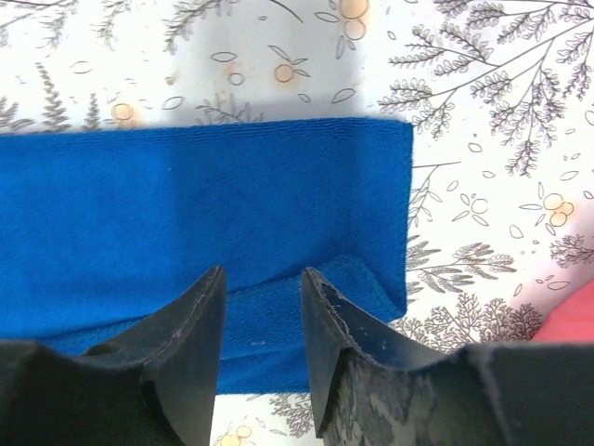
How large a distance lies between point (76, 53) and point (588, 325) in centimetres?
26.9

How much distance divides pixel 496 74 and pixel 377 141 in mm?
64

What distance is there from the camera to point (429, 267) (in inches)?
8.37

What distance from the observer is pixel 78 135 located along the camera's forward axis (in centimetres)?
18.2

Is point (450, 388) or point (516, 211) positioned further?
point (516, 211)

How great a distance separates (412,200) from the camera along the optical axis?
0.20 meters

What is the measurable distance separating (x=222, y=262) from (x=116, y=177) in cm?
6.6

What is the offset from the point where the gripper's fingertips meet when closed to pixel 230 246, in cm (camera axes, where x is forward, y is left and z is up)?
(5.1, 2.0, 0.7)

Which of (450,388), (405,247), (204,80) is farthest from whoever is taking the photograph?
(405,247)

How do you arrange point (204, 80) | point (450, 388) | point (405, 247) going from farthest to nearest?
point (405, 247)
point (204, 80)
point (450, 388)

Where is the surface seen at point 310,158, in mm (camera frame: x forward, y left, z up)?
(190, -6, 30)

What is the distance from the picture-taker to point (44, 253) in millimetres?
191

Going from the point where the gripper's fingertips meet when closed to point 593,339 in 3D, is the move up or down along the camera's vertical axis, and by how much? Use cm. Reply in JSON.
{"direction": "down", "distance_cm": 3.4}

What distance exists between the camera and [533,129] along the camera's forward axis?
201 millimetres

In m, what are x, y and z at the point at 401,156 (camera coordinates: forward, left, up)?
(0.192, -0.048, 0.031)

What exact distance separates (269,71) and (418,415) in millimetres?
171

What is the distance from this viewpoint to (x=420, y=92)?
19.4 centimetres

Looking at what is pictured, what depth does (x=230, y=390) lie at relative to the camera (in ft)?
0.70

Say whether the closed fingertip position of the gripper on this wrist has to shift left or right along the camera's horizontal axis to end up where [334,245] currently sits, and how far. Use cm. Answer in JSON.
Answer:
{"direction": "right", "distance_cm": 3.1}

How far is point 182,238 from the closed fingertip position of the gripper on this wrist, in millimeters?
66

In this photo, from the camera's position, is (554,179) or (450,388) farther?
(554,179)

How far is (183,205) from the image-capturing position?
7.60 inches

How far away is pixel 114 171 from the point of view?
186 mm

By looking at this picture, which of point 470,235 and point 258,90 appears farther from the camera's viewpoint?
point 470,235

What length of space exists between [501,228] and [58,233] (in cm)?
22.2

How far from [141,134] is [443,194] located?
0.15m

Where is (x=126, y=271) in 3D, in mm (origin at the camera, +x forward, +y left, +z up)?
(197, 86, -25)
